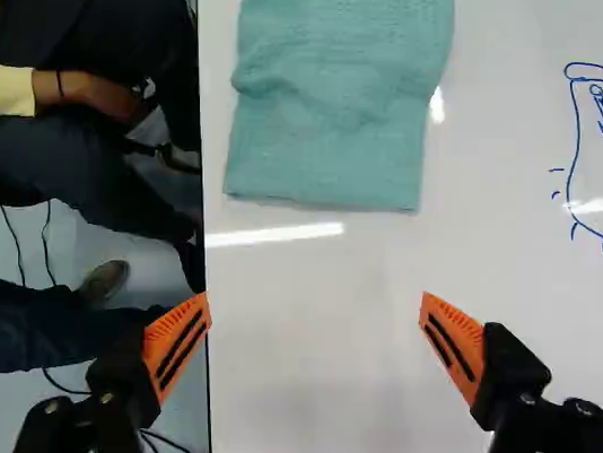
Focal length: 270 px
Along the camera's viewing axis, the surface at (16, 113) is 50.0cm out.
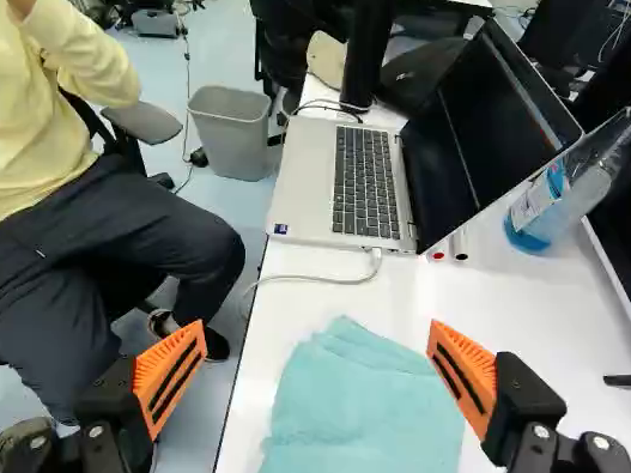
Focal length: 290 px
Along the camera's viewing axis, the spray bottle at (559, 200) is 38.9cm out.
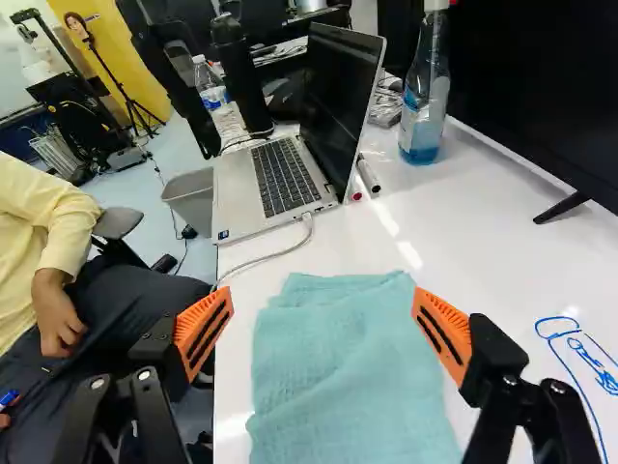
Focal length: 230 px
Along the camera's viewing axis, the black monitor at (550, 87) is 26.8cm out.
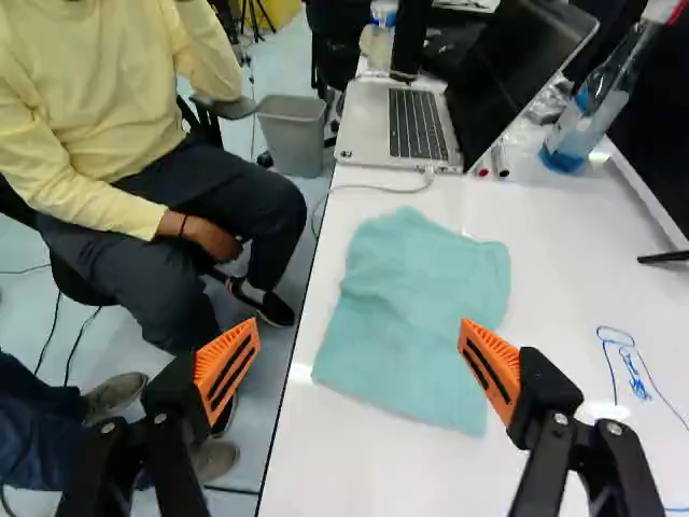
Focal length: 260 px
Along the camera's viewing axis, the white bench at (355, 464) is 20.6cm out.
